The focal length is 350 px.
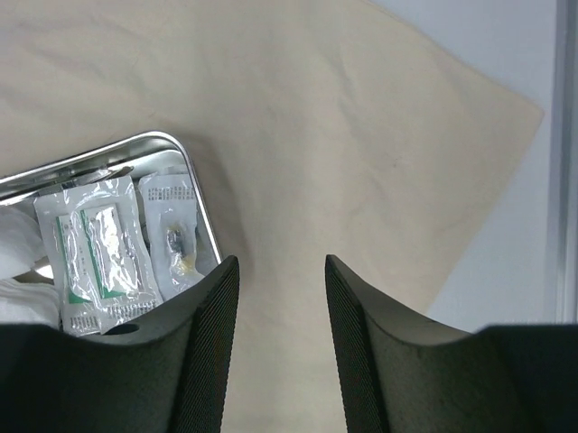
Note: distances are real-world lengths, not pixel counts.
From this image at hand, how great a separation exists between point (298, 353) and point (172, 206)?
0.178m

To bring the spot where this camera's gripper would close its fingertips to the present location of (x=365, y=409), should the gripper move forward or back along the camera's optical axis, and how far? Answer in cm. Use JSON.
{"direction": "back", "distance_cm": 7.2}

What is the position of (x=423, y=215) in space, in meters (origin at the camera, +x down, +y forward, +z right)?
(0.000, 0.319, 0.126)

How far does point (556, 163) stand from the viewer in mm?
320

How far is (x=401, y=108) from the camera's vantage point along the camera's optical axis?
315 mm

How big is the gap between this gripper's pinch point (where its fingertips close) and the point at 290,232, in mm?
170

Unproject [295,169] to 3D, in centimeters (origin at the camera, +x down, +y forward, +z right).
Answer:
(-4.1, 31.6, 1.0)

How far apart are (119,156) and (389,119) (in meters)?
0.245

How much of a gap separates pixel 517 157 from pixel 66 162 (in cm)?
40.7

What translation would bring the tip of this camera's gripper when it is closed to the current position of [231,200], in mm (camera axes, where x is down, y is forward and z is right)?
(-33, 167, -47)

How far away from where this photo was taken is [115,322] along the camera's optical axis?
30.4 centimetres

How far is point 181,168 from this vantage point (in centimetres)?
31.4

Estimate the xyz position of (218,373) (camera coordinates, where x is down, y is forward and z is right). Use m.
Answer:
(0.046, 0.101, -0.019)

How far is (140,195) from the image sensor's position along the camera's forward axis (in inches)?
12.40

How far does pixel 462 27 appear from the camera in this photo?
31.3 cm

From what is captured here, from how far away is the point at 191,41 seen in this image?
1.018 feet

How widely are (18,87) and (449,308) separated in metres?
0.441

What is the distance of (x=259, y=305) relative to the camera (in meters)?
0.321

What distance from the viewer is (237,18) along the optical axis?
1.019ft

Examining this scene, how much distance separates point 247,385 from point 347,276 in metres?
0.256

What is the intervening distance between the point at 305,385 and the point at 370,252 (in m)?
0.139

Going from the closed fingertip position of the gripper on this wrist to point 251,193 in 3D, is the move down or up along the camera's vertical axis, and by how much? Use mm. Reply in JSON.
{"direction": "up", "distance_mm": 40}
